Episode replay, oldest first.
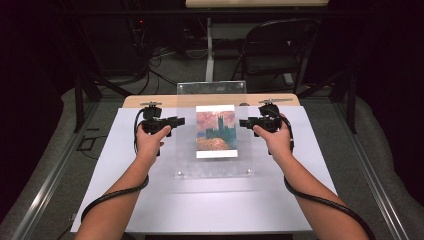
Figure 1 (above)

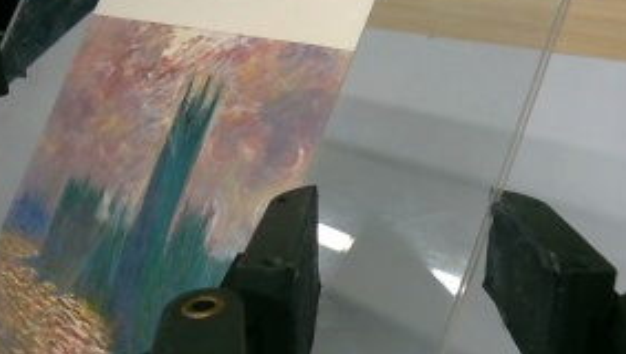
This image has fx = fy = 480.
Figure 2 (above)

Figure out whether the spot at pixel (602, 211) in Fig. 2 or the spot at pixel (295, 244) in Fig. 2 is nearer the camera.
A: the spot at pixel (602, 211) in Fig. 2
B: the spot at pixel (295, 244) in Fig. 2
B

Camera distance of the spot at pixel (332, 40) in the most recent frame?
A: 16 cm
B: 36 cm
A

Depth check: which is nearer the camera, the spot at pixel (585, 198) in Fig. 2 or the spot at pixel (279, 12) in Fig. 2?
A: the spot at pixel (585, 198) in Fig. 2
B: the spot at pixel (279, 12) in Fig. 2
B

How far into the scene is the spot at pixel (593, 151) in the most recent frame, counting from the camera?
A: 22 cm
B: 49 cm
A

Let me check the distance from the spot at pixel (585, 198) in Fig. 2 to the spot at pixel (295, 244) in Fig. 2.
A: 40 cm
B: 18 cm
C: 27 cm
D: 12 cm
B

